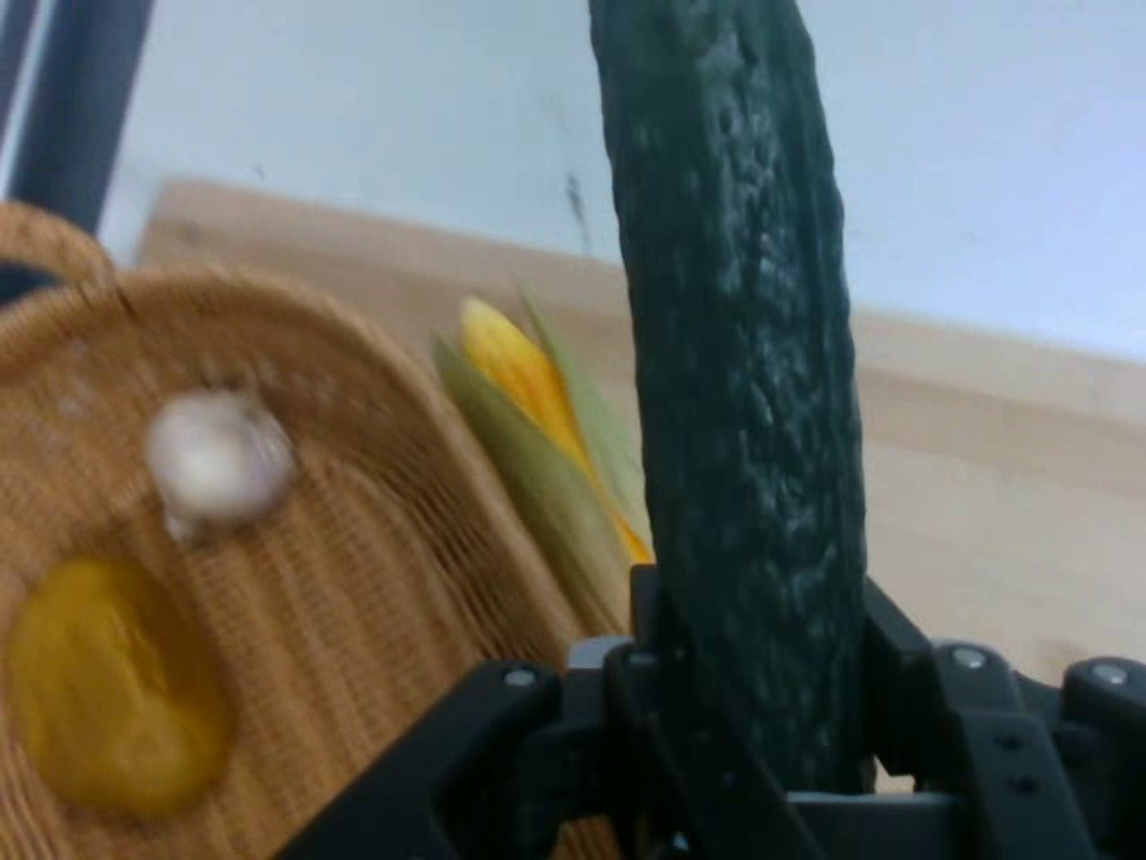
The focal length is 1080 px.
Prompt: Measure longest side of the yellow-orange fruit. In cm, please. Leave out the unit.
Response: 8.7

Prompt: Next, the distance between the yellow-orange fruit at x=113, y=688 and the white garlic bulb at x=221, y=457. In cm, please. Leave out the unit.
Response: 8.0

